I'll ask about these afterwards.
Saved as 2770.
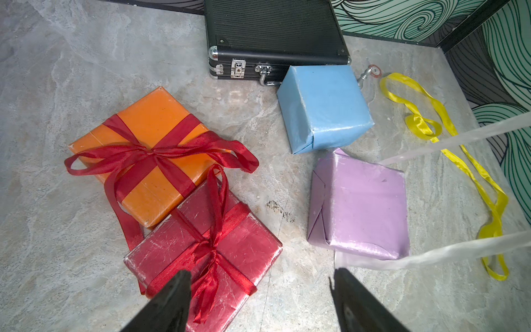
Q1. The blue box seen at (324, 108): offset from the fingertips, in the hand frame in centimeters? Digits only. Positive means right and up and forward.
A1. (+10.7, +3.1, +26.4)

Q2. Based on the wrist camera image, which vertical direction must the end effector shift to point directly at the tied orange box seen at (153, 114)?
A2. up

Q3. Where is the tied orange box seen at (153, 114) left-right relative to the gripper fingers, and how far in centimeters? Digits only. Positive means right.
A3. -14.7

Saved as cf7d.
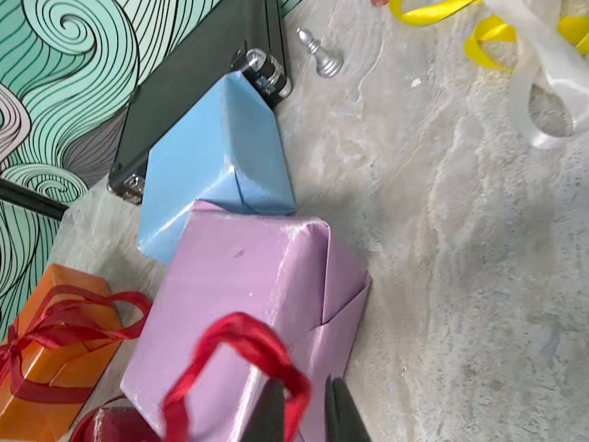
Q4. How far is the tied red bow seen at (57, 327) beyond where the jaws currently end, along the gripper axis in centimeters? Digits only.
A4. 21.0

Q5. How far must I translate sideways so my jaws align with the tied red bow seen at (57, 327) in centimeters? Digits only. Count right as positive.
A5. -25.4

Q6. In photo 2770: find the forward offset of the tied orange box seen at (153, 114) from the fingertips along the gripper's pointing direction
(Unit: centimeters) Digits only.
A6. 19.3

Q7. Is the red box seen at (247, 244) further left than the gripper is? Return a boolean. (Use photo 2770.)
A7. true

